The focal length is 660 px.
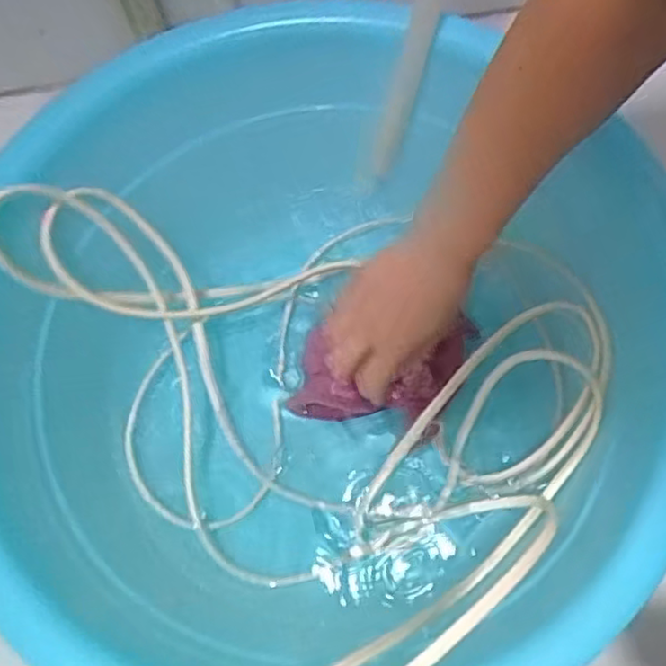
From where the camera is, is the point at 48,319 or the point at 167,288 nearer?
the point at 48,319

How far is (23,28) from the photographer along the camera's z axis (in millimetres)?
632

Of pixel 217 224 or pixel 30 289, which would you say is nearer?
pixel 30 289

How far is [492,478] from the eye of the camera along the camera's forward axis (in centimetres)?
46.9

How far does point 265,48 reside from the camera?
1.552 ft

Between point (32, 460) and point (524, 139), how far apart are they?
34.4 centimetres

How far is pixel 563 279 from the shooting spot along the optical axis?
18.34 inches

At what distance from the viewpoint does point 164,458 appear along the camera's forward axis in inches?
20.78

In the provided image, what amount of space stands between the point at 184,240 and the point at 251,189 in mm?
69

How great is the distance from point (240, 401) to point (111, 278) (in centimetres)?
13.7

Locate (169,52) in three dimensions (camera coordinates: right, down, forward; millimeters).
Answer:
(-105, -183, 453)

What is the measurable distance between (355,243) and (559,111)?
0.256 meters

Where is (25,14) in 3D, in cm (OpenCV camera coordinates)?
(-26.4, -27.6, 61.6)

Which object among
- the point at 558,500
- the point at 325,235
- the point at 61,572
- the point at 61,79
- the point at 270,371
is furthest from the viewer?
the point at 61,79

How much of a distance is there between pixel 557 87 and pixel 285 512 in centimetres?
35.2

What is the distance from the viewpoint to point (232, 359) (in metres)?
0.567

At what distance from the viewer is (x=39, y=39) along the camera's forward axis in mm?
646

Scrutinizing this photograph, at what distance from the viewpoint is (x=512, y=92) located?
1.165 feet

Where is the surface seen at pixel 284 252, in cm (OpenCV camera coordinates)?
(-4.2, -7.2, 60.4)

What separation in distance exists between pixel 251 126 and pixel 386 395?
23.2 centimetres

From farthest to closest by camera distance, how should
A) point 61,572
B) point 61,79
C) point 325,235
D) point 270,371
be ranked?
point 61,79
point 325,235
point 270,371
point 61,572

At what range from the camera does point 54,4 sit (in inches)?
23.70

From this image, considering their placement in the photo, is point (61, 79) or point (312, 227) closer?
point (312, 227)
